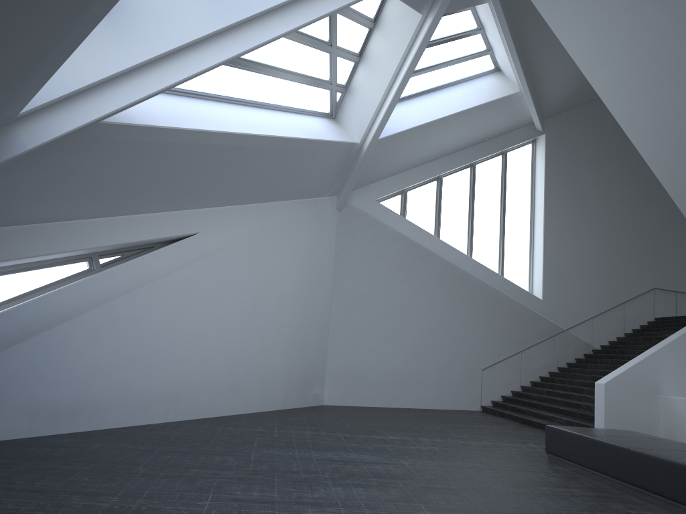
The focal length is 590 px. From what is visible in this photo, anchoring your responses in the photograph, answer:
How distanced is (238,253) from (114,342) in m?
3.81

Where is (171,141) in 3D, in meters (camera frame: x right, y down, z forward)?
(-2.83, -1.90, 9.78)

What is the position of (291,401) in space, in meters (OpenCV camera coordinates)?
(-1.29, 3.64, 14.99)

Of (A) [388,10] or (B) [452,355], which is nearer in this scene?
(A) [388,10]

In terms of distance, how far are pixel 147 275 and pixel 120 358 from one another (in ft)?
4.96

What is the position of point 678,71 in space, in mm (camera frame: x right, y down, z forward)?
(5942, -3295, 10529)

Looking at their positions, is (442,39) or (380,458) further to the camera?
(442,39)

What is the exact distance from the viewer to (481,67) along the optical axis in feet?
59.5

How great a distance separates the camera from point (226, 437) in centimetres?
967

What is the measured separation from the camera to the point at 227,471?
23.3ft

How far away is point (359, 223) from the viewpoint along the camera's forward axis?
17.7m

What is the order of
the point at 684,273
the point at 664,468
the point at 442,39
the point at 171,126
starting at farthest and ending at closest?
the point at 684,273, the point at 442,39, the point at 171,126, the point at 664,468

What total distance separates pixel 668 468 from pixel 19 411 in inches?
328

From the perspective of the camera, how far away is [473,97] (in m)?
17.8

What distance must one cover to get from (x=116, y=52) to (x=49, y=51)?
301 centimetres

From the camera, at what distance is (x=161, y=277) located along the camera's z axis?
10784 millimetres

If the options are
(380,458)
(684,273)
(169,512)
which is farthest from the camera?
(684,273)

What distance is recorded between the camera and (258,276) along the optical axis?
13.7 metres

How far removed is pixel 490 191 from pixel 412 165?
11.7ft

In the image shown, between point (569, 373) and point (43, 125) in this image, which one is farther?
point (569, 373)

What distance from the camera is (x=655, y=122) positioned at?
12.3m

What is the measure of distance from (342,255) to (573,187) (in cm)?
931

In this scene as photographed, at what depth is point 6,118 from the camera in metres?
6.78
